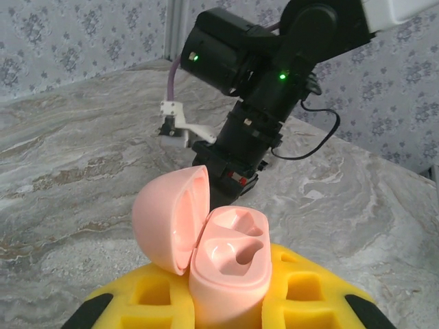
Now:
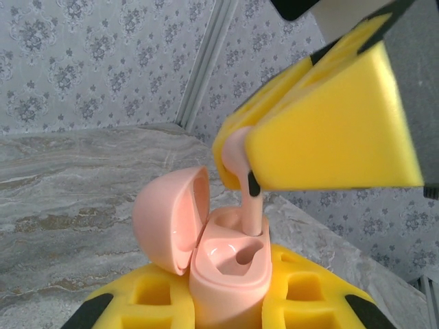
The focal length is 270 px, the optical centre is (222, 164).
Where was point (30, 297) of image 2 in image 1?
[65, 241]
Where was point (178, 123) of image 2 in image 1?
[167, 57]
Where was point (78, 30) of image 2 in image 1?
out of view
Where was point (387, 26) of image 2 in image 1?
moved
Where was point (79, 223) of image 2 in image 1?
[91, 173]
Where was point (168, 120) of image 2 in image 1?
[156, 56]
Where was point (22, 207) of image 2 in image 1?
[34, 168]
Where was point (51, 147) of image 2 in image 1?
[43, 107]
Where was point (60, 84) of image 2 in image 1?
[30, 38]
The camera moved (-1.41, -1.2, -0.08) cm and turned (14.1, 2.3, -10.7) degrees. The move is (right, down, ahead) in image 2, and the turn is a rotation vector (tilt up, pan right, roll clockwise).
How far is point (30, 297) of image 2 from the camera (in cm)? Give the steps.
Same point in image 1: (65, 241)
Lens distortion: small
Corrected for the turn = (65, 241) rotated by (-14.1, -2.3, 10.7) degrees = (14, 286)
Parallax in x = 14 - 30 = -16 px
Pixels from centre = 14 - 222 = -208 px
Depth = (focal length * move right - pixels from centre * move ahead) / parallax = (270 * (-1.41) - (-208) * (-0.08)) / (-16) = (-380.7 - 16.64) / (-16) = -397.34 / (-16) = 24.8 cm
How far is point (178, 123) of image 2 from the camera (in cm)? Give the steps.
Same point in image 1: (167, 57)
Lens distortion: small
Corrected for the turn = (167, 57) rotated by (-14.1, -2.3, 10.7) degrees = (173, 119)
Parallax in x = 173 - 178 = -5 px, too small to triangulate
Estimated depth ≈ 84.3 cm
